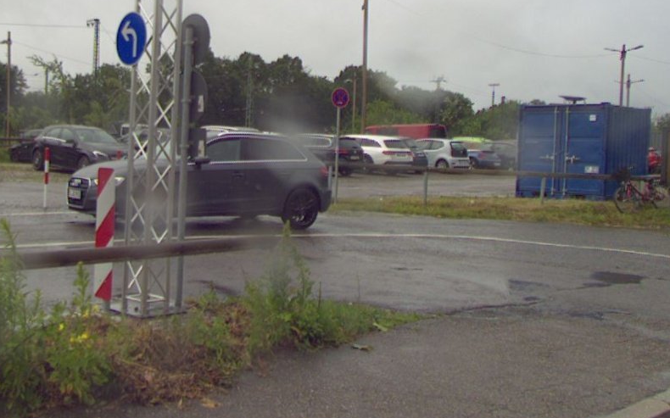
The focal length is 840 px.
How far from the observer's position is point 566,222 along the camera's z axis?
731 inches

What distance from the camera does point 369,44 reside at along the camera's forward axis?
1568 inches

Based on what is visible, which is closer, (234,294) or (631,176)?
(234,294)

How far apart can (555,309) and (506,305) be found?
452mm

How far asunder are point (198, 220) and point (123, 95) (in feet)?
54.5

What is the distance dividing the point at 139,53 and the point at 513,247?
793 cm

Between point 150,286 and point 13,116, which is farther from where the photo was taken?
point 13,116

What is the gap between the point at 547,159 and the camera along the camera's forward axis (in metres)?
23.2

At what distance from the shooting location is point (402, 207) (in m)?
18.4

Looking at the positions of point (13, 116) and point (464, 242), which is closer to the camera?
point (464, 242)

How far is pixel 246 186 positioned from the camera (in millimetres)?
12551

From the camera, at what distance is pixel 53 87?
88.1 feet

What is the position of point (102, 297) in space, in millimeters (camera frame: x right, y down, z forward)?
(-1872, 691, 6603)

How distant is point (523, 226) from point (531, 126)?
7099mm

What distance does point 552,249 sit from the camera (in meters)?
13.3

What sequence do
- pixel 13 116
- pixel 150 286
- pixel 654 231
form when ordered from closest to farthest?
pixel 150 286
pixel 654 231
pixel 13 116

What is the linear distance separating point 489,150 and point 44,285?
3438 centimetres

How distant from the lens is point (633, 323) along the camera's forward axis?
816cm

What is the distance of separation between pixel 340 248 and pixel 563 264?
2.93m

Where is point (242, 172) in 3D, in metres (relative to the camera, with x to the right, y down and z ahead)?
(-1.40, -0.53, 12.52)

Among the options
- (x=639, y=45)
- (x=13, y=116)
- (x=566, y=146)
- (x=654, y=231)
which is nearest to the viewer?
(x=654, y=231)

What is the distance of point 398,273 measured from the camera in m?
9.69

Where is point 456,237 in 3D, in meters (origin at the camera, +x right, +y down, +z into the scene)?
(1.81, 0.42, 13.68)
